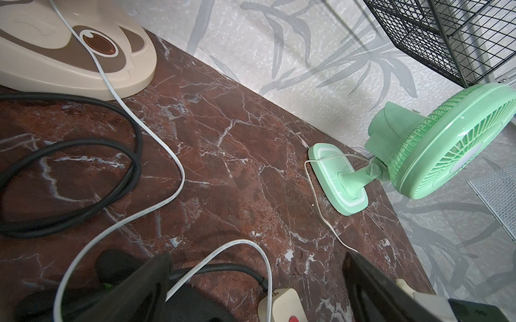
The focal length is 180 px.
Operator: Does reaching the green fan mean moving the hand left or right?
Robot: Right
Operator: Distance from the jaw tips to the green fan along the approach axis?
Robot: 20.1 centimetres
